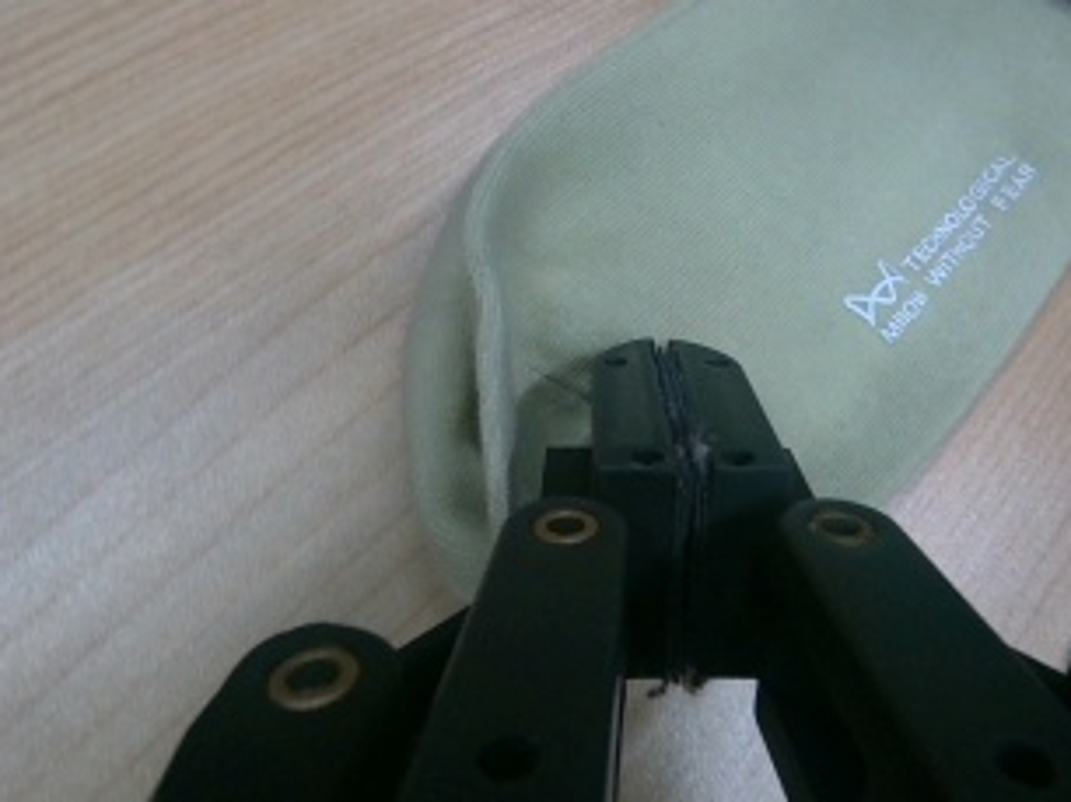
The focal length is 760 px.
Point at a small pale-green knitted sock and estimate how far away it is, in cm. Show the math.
Position in the image: (806, 190)
Endpoints: (600, 61), (975, 393)
Apparent span = sqrt((975 - 600)^2 + (393 - 61)^2) = 501 px
Real span ≈ 7.5 cm
Distance = focal length * real span / apparent span = 760 * 7.5 / 501 = 11.4 cm
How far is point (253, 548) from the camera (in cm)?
10.3
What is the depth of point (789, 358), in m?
0.103
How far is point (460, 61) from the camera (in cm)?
13.1
